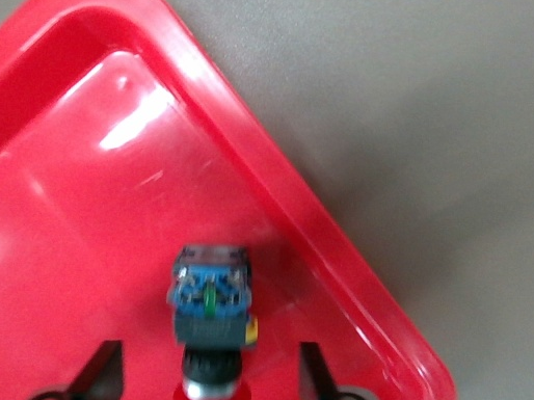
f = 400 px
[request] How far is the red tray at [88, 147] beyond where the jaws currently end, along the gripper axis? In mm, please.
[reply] 34 mm
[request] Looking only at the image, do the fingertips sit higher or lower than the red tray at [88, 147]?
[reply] lower
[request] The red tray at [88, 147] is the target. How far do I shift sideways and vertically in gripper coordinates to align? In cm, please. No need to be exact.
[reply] 6 cm left and 9 cm up
